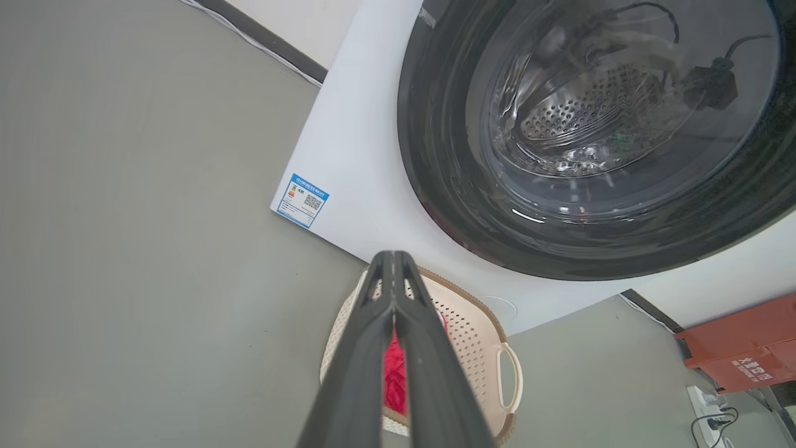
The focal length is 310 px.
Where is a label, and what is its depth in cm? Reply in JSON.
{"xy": [305, 198], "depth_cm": 56.3}
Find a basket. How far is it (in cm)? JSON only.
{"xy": [476, 335], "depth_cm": 59.0}
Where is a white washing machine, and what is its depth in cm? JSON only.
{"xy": [545, 144], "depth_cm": 42.1}
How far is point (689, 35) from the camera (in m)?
0.297
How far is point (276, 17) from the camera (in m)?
0.939
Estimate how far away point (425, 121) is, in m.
0.381
